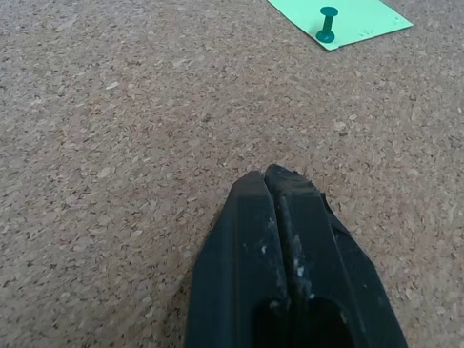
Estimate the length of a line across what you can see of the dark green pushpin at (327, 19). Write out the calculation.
Real size: about 1.3 cm
Opposite edges: (324, 42), (329, 7)
Size in pixels = sqrt((329 - 324)^2 + (42 - 7)^2) = 35 px
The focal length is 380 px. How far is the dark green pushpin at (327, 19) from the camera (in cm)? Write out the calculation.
Distance = focal length * real size / size in pixels = 380 * 1.3 / 35 = 14.1 cm
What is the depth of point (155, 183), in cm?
10.5
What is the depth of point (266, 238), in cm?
6.6
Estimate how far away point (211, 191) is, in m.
0.105
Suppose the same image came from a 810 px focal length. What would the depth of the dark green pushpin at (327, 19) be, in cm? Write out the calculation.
Distance = focal length * real size / size in pixels = 810 * 1.3 / 35 = 30.1 cm
